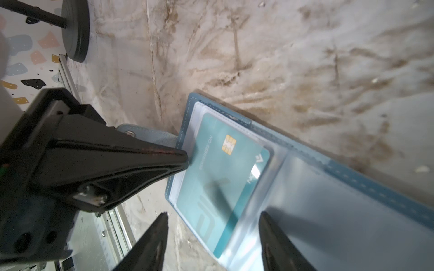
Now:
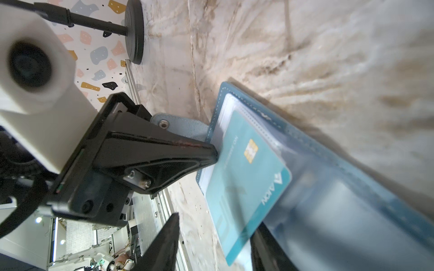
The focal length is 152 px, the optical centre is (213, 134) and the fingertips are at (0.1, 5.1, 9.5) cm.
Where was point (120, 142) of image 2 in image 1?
[70, 153]
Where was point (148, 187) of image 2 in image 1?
[104, 203]
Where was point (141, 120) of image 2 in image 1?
[98, 125]
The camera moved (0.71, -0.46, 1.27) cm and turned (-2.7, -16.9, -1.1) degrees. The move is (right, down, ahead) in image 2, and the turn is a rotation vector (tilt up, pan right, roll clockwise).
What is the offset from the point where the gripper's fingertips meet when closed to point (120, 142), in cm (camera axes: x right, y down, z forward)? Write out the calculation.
Same point in image 1: (70, 153)
Lens distortion: small
Without the rotation = (70, 153) rotated by (2.7, 16.9, 1.1) degrees = (138, 141)
Disparity in x = 138 - 120 = 18 px
Pixels from centre = 138 - 213 = -75 px
Depth = (focal length * move right - pixels from centre * move ahead) / disparity = (152 * 0.71 - (-75) * 1.27) / 18 = (107.92 - (-95.25)) / 18 = 203.17 / 18 = 11.3 cm
Right of the camera = (x - centre x) * depth / focal length = (120 - 213) * 11.3 / 152 = -6.9 cm
Down from the camera = (y - centre y) * depth / focal length = (142 - 134) * 11.3 / 152 = 0.6 cm
Offset = (right, down, depth) - fingertips = (-6.9, 0.6, 11.3) - (0.1, 5.1, 9.5) = (-7.0, -4.5, 1.8) cm
Is that point where the fingertips would close? no
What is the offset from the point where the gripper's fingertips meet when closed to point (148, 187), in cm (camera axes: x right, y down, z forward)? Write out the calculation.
Same point in image 1: (104, 203)
Lens distortion: small
Without the rotation = (104, 203) rotated by (2.7, 16.9, 1.1) degrees = (162, 184)
Disparity in x = 162 - 148 = 14 px
Pixels from centre = 162 - 213 = -51 px
Depth = (focal length * move right - pixels from centre * move ahead) / disparity = (152 * 0.71 - (-51) * 1.27) / 14 = (107.92 - (-64.77)) / 14 = 172.69 / 14 = 12.3 cm
Right of the camera ~ -5.3 cm
Down from the camera ~ 4.0 cm
Offset = (right, down, depth) - fingertips = (-5.3, 4.0, 12.3) - (0.1, 5.1, 9.5) = (-5.4, -1.1, 2.8) cm
Is that point where the fingertips would close? no
